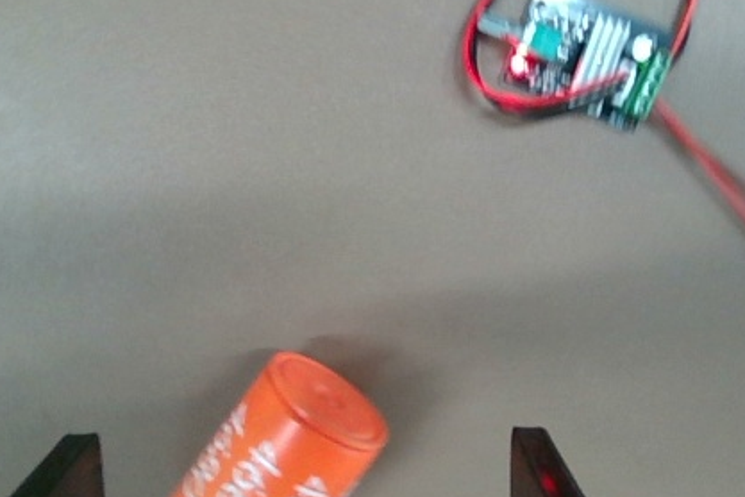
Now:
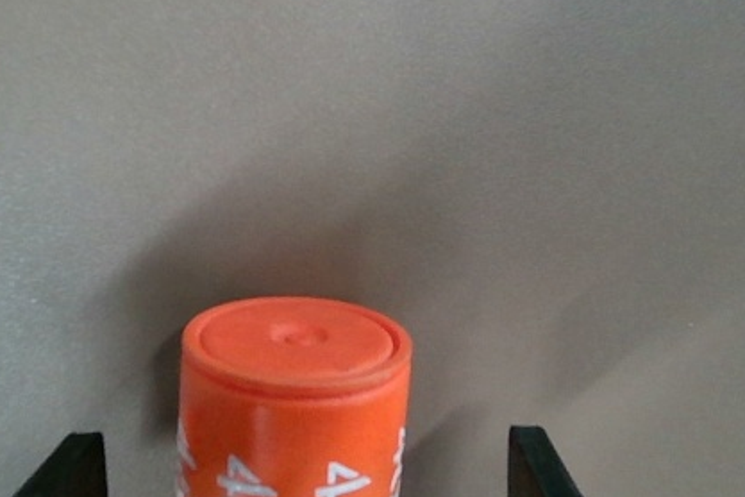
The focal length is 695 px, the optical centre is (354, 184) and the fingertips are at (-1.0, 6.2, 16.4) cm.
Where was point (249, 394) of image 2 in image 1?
[290, 412]
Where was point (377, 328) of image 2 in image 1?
[370, 419]
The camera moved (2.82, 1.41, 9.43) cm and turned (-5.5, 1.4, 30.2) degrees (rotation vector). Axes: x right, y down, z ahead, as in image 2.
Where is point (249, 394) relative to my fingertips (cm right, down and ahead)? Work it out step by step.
In image 1: (290, 412)
Lens distortion: small
With the camera's turn undone = (290, 412) rotated by (5.5, -1.4, -30.2) degrees = (379, 349)
Disparity in x = 379 - 249 = 130 px
Pixels from centre = 379 - 354 = 25 px
Depth = (focal length * move right - pixels from centre * move ahead) / disparity = (695 * 2.82 - 25 * 9.43) / 130 = (1959.9 - 235.75) / 130 = 1724.15 / 130 = 13.3 cm
Right of the camera = (x - centre x) * depth / focal length = (249 - 354) * 13.3 / 695 = -2.0 cm
Down from the camera = (y - centre y) * depth / focal length = (394 - 184) * 13.3 / 695 = 4.0 cm
From the fingertips = (right, down, depth) - fingertips = (-2.0, 4.0, 13.3) - (-1.0, 6.2, 16.4) = (-1.0, -2.2, -3.1) cm
Between the fingers? no
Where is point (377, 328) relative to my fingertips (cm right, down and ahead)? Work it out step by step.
In image 1: (370, 419)
Lens distortion: small
With the camera's turn undone = (370, 419) rotated by (5.5, -1.4, -30.2) degrees = (450, 315)
Disparity in x = 450 - 377 = 73 px
Pixels from centre = 450 - 354 = 96 px
Depth = (focal length * move right - pixels from centre * move ahead) / disparity = (695 * 2.82 - 96 * 9.43) / 73 = (1959.9 - 905.28) / 73 = 1054.62 / 73 = 14.4 cm
Right of the camera = (x - centre x) * depth / focal length = (377 - 354) * 14.4 / 695 = 0.5 cm
Down from the camera = (y - centre y) * depth / focal length = (328 - 184) * 14.4 / 695 = 3.0 cm
From the fingertips = (right, down, depth) - fingertips = (0.5, 3.0, 14.4) - (-1.0, 6.2, 16.4) = (1.5, -3.2, -2.0) cm
Between the fingers? no
